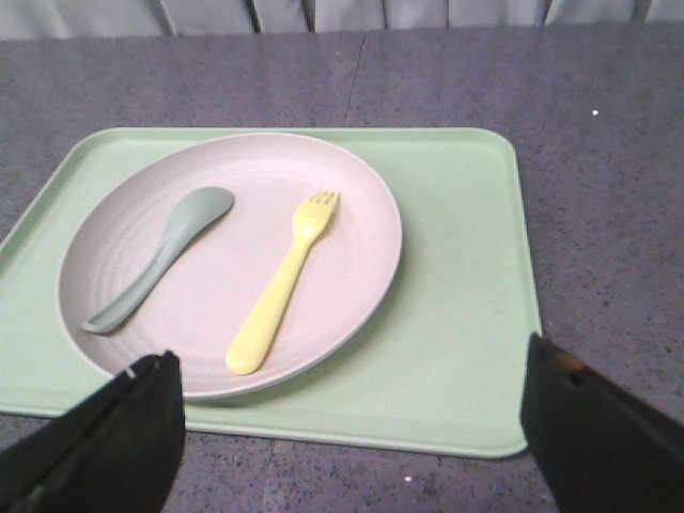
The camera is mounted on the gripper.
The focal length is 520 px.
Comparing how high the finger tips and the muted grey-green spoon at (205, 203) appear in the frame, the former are lower.
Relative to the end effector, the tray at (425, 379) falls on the right.
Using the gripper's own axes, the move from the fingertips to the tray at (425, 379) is 46 mm right, 108 mm down and 158 mm forward.
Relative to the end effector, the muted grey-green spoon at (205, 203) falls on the left.
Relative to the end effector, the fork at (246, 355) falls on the left.
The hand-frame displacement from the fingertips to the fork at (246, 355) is 59 mm left, 102 mm down and 173 mm forward.
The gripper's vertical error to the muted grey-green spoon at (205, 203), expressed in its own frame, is 39 mm down.
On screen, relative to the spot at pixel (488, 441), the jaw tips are higher.
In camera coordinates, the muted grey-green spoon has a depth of 395 mm.
